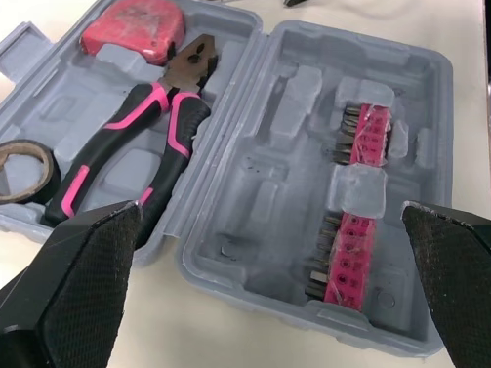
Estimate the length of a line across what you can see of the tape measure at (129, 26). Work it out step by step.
Real span ~ 6.2 cm
Edge pixels: (93, 20), (184, 35)
Span in the image = sqrt((184 - 93)**2 + (35 - 20)**2) = 92 px
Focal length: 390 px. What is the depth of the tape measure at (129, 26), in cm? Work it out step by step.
Depth = focal length * real span / span in the image = 390 * 6.2 / 92 = 26.3 cm
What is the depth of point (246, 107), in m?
0.227
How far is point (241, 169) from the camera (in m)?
0.209
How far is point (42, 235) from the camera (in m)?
0.177
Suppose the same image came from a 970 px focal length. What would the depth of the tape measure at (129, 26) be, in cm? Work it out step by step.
Depth = focal length * real span / span in the image = 970 * 6.2 / 92 = 65.4 cm
